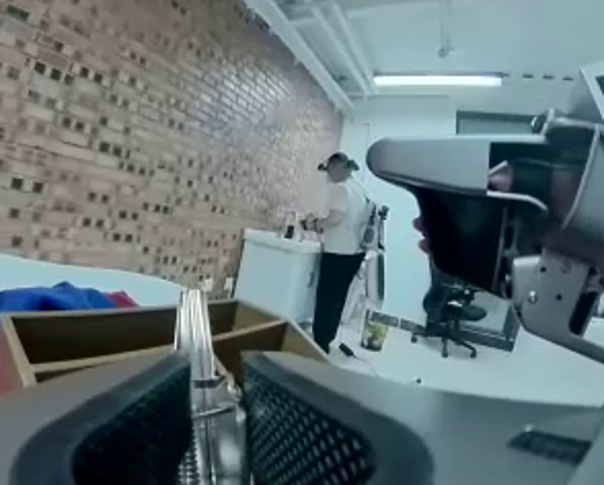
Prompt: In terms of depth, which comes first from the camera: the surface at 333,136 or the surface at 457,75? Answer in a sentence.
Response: Of the surface at 333,136 and the surface at 457,75, the lower depth value goes to the surface at 457,75.

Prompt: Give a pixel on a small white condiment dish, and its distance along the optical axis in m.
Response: I don't see the small white condiment dish anywhere in the frame.

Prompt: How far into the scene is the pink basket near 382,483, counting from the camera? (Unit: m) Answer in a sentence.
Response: There isn't a pink basket in this view.

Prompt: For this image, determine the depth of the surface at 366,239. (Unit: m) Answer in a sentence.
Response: From where the picture was taken, the surface at 366,239 is about 2.61 m away.

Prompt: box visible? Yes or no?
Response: Yes

